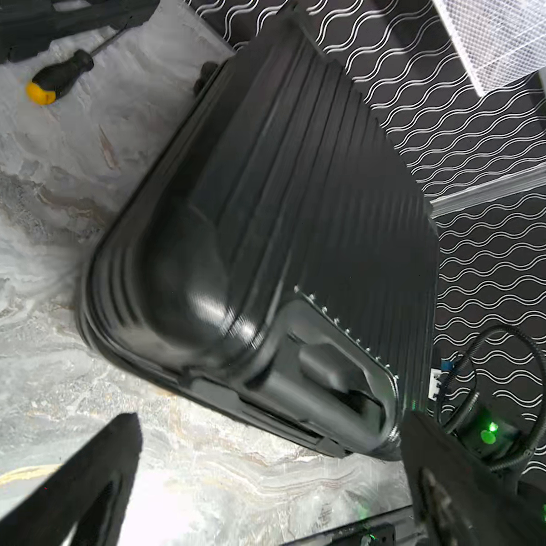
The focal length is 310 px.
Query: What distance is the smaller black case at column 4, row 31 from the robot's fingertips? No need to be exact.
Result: 38cm.
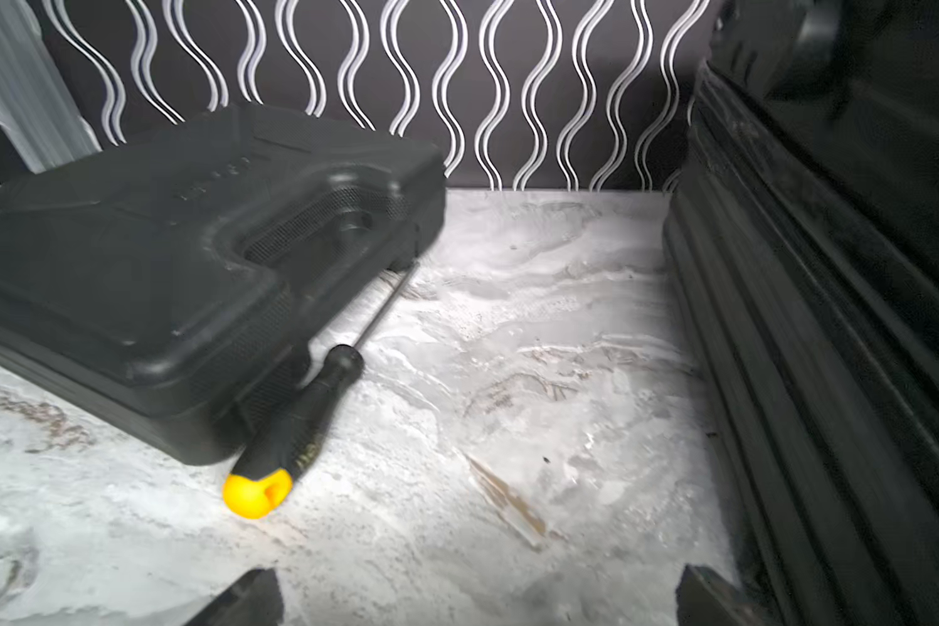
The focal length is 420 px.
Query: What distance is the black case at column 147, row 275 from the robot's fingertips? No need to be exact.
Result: 18cm.
